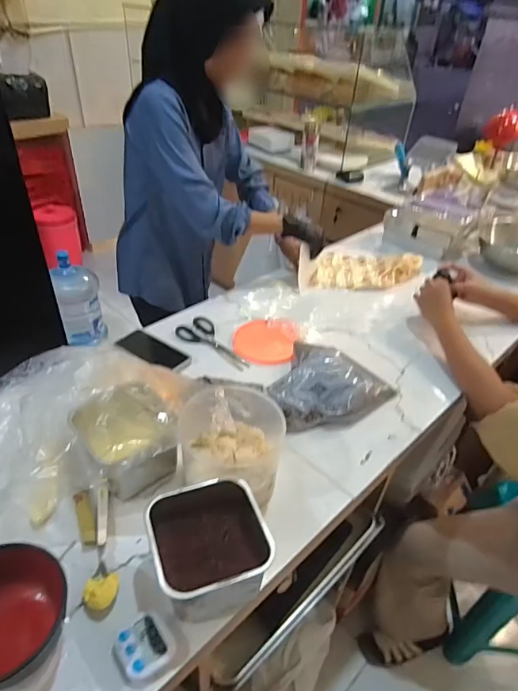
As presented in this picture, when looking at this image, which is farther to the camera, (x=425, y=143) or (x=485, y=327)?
(x=425, y=143)

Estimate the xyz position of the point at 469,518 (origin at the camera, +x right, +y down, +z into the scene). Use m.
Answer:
(0.543, 0.449, 1.143)

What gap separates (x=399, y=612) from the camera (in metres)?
1.219

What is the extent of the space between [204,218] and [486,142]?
141.7 cm

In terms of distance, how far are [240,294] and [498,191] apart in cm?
127.5

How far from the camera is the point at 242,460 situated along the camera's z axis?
65.9 centimetres

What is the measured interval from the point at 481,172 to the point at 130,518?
74.86 inches

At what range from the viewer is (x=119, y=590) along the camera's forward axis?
55.8 centimetres

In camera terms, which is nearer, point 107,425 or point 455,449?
point 107,425

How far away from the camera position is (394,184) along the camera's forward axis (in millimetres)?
2066

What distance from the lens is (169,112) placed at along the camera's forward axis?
986 millimetres

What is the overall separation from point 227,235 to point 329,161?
3.919ft

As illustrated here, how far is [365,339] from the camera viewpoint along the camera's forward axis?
1.054 meters

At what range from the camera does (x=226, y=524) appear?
594 mm

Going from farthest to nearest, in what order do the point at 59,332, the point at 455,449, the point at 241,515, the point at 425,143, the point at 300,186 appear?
1. the point at 300,186
2. the point at 425,143
3. the point at 59,332
4. the point at 455,449
5. the point at 241,515

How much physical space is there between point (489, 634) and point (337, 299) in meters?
1.030

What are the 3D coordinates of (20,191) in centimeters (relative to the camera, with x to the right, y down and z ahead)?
(-74.6, -48.0, 141.3)

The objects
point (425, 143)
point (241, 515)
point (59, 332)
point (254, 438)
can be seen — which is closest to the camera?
point (241, 515)

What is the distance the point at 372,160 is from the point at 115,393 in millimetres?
1915

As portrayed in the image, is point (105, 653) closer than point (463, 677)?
Yes

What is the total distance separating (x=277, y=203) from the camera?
219.9 cm

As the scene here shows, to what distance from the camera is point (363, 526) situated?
83.1 centimetres

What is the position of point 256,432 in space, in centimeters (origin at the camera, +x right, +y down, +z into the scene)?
(-0.5, 14.4, 72.2)
